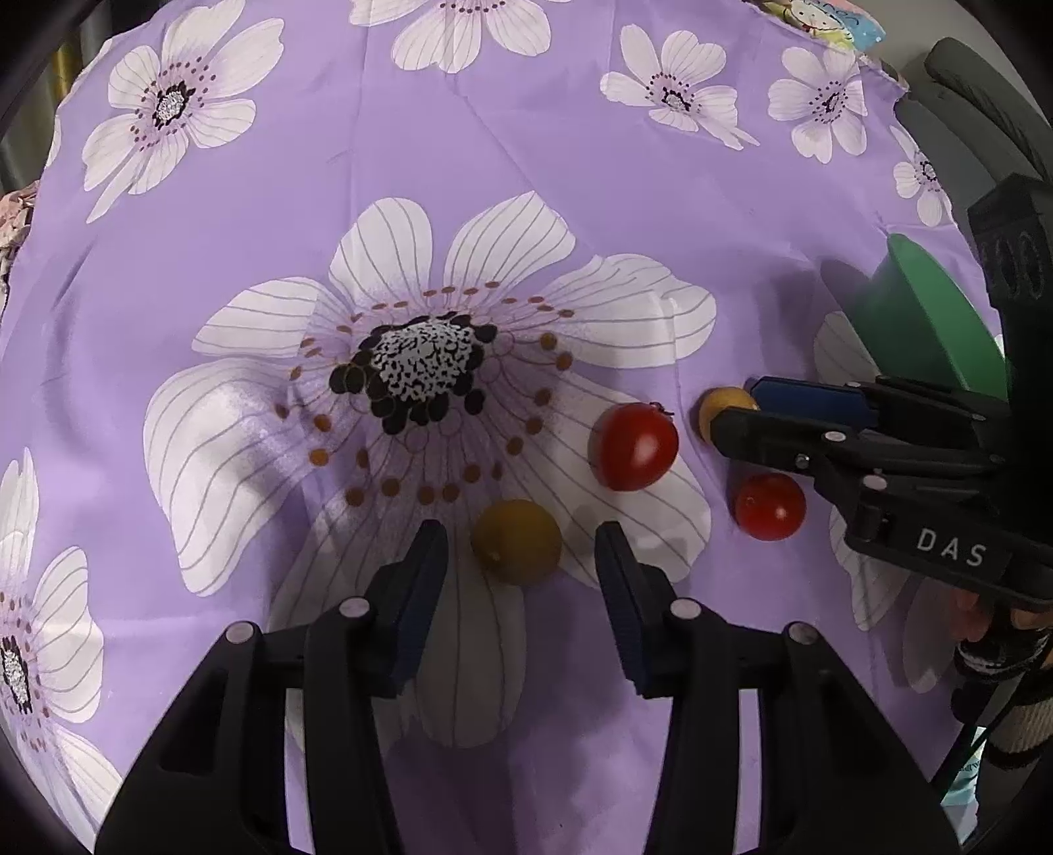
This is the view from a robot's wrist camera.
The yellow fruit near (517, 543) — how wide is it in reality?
2.5 centimetres
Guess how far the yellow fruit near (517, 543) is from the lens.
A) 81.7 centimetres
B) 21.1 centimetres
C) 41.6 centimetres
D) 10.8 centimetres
D
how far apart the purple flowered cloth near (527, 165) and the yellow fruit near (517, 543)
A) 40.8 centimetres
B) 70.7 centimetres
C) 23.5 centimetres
C
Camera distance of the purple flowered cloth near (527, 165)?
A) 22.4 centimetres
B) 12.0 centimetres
A
